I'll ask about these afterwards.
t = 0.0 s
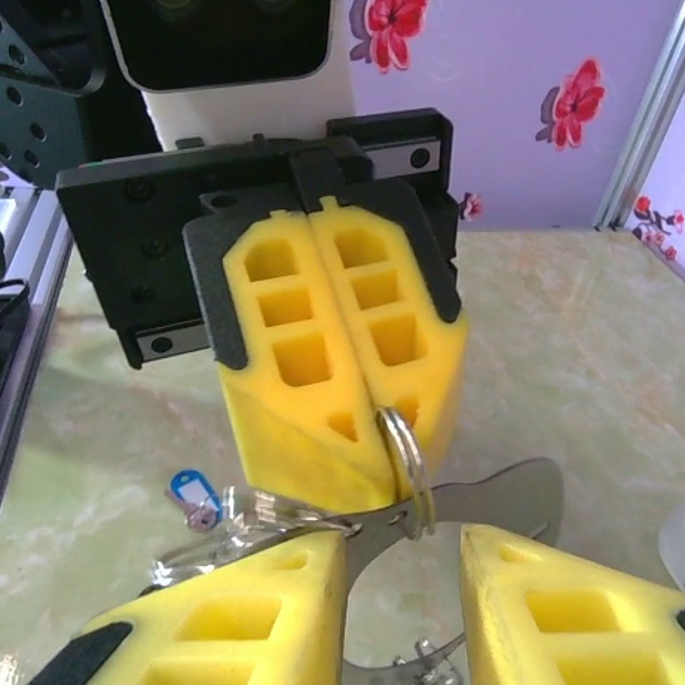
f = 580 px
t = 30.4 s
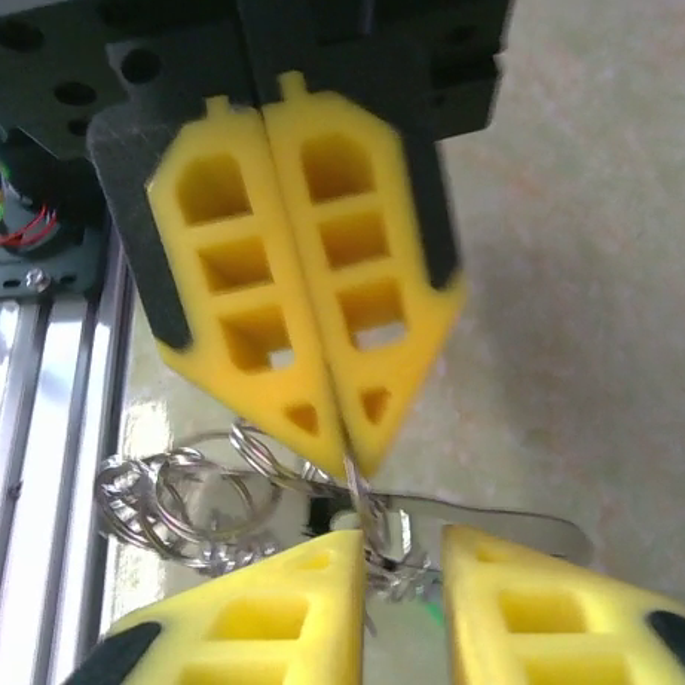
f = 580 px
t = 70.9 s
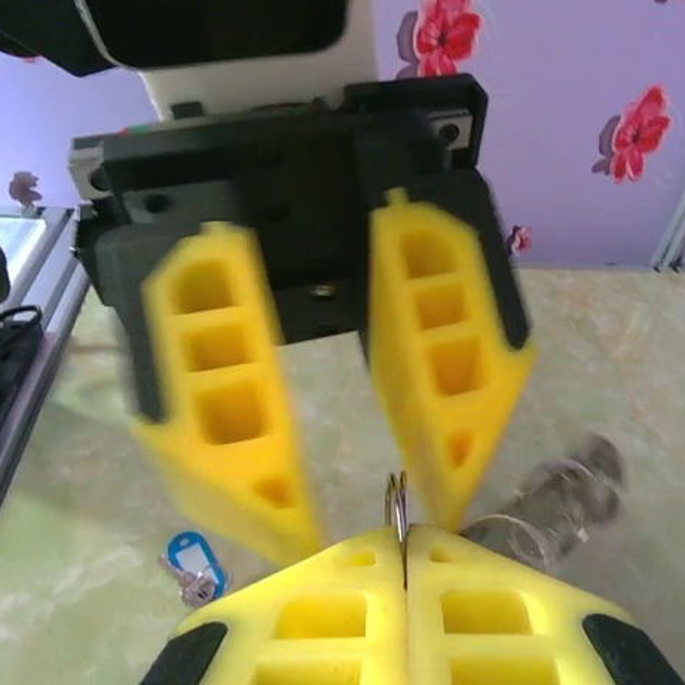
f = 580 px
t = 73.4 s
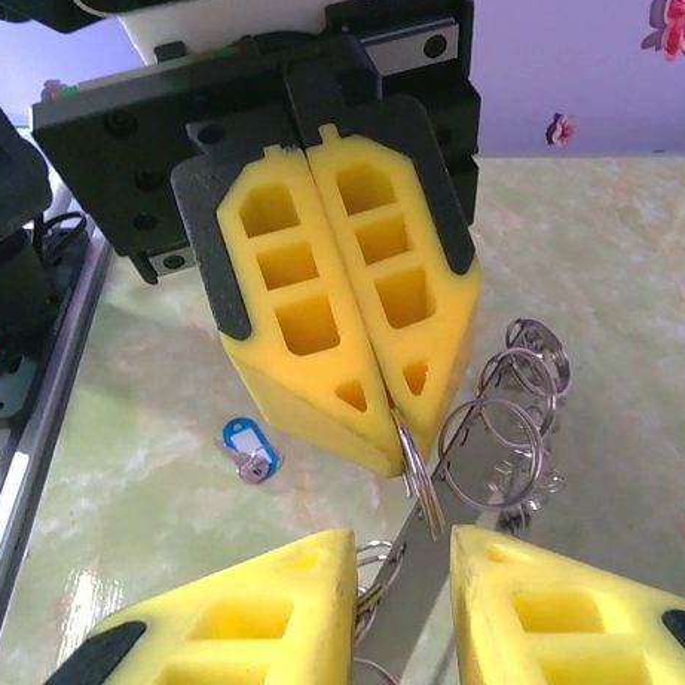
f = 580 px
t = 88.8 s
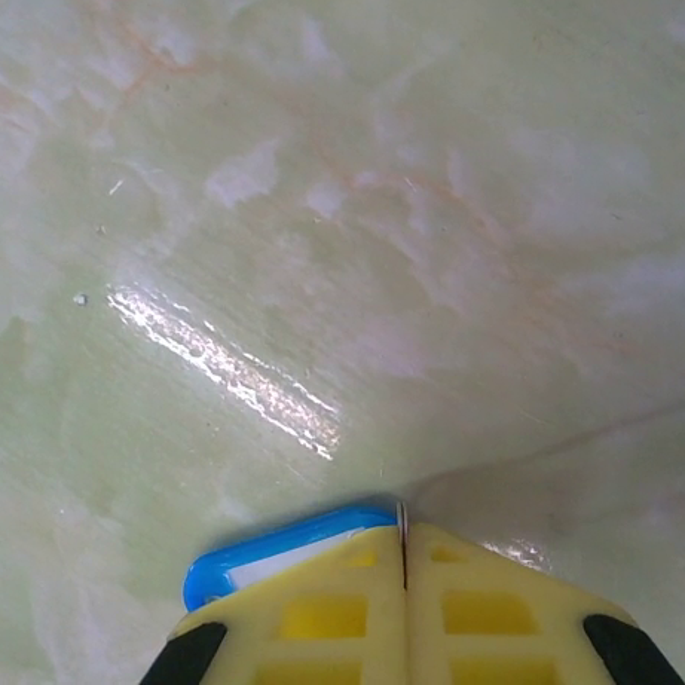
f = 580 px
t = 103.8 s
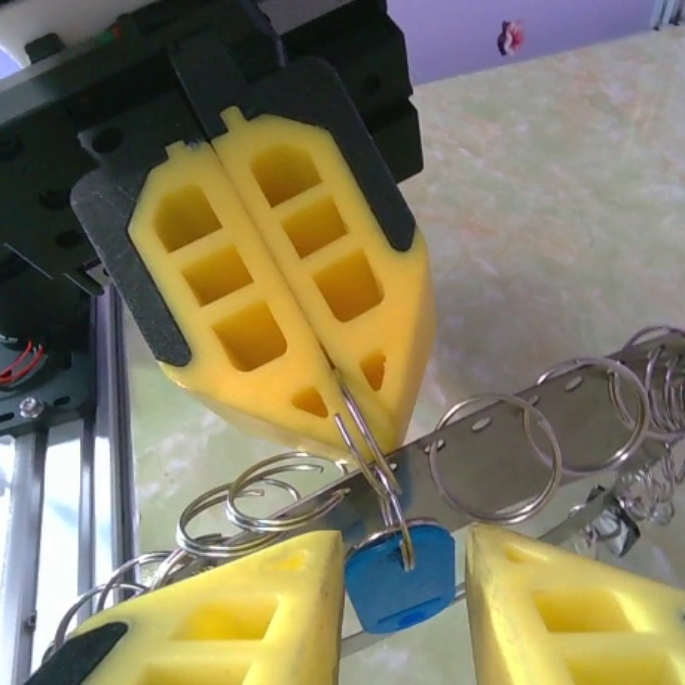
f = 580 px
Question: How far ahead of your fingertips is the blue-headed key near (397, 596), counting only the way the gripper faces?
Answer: Around 0.9 cm

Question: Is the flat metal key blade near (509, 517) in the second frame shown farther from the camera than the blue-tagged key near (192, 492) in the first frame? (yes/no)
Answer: No

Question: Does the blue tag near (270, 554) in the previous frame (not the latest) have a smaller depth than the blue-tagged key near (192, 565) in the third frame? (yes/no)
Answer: Yes

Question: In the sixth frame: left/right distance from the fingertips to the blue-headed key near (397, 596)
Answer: Left 0.1 cm

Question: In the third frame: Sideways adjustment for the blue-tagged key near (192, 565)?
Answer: Left 11.9 cm

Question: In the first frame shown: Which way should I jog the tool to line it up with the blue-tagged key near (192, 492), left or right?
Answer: Left

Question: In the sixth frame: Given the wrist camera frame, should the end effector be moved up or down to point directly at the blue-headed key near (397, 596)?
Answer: Down

